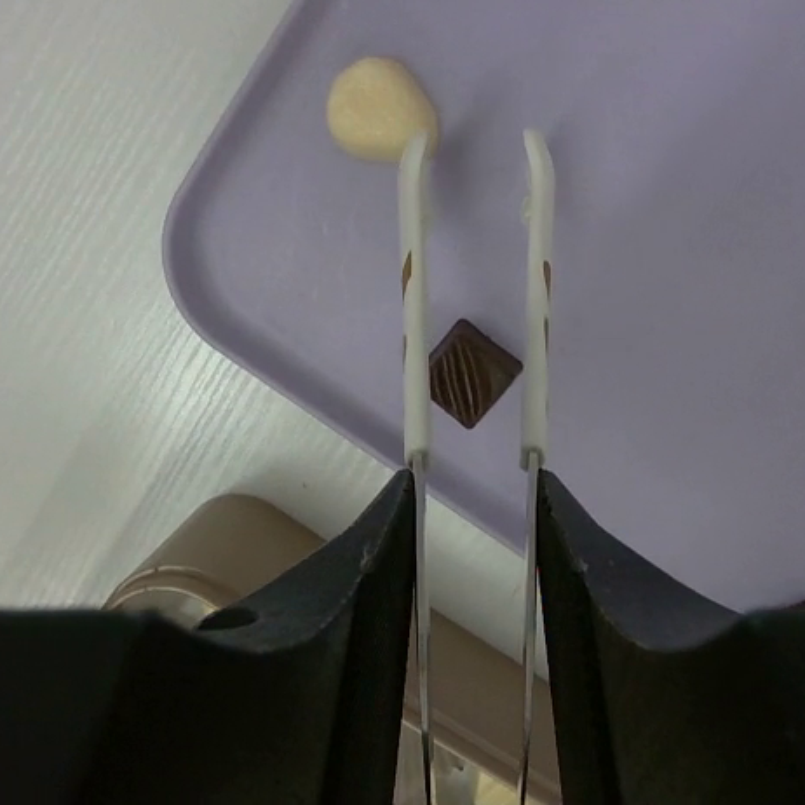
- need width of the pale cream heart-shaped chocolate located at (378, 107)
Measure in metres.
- ~0.031 m.
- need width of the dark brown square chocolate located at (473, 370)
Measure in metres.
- ~0.025 m.
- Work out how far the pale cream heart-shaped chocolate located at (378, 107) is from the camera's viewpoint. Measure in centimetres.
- ~19.5 cm.
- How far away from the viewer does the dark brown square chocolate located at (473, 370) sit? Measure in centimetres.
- ~21.3 cm.
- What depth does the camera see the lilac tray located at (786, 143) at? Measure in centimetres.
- ~21.1 cm.
